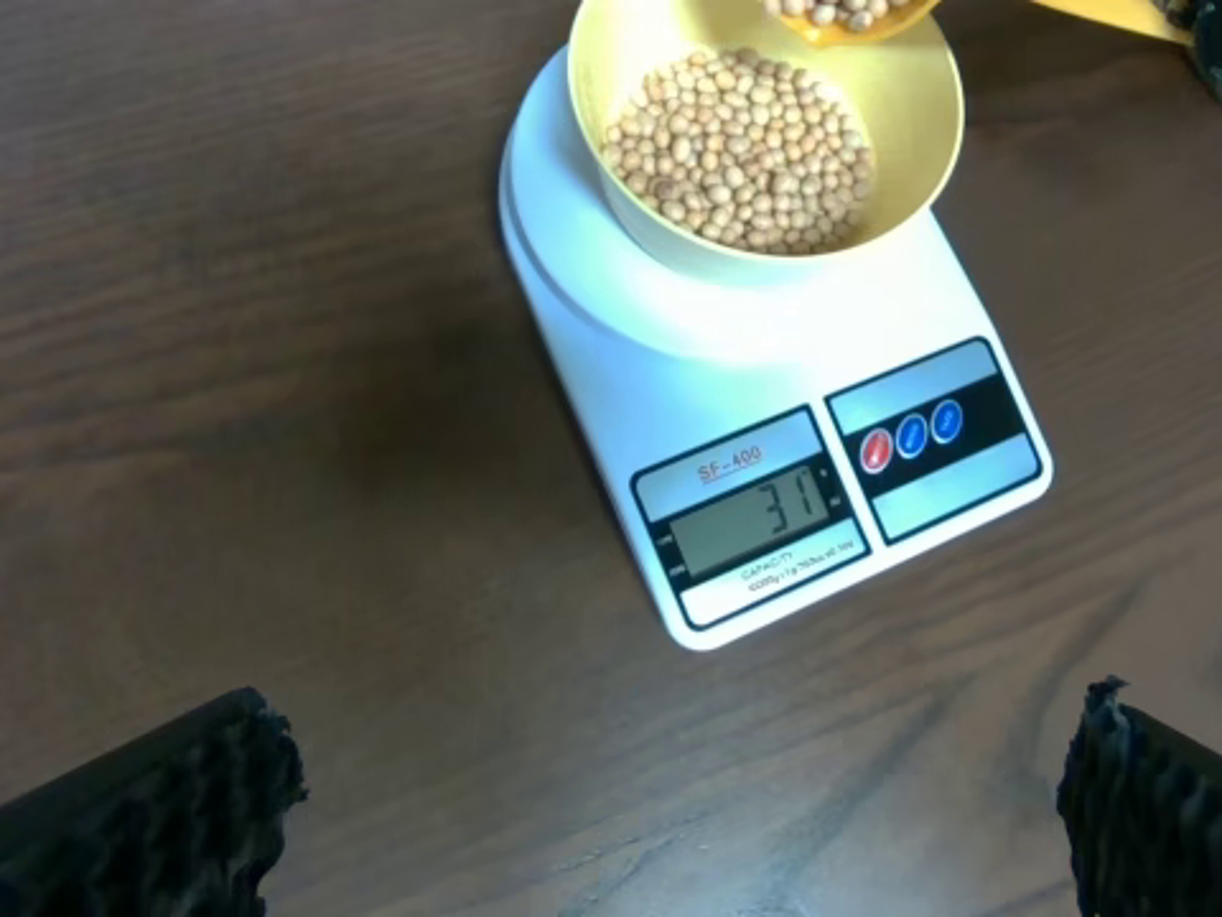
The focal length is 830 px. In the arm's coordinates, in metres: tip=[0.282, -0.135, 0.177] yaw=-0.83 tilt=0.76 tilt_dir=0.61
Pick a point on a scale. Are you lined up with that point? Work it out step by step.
Scale: at (632, 317)
Going straight down, the gripper lands at: (612, 724)
Gap right in the picture ≈ 0.001 m
Gap up in the picture ≈ 0.128 m
Picture right, in the arm's axes = (cos(yaw), sin(yaw)) = (cos(-0.83), sin(-0.83)) = (0.675, -0.738)
Picture up, in the arm's axes = (-sin(yaw), cos(yaw)) = (0.738, 0.675)
Move = gap right * picture right + gap up * picture up = 0.001 * (0.675, -0.738) + 0.128 * (0.738, 0.675) = (0.095, 0.086) m
Goal = tip + move = (0.282, -0.135) + (0.095, 0.086) = (0.377, -0.049) m
Distance to move = sqrt(0.095^2 + 0.086^2) = 0.128 m
Lined up (within 0.02 m)? 0.128 >= 0.02, so no
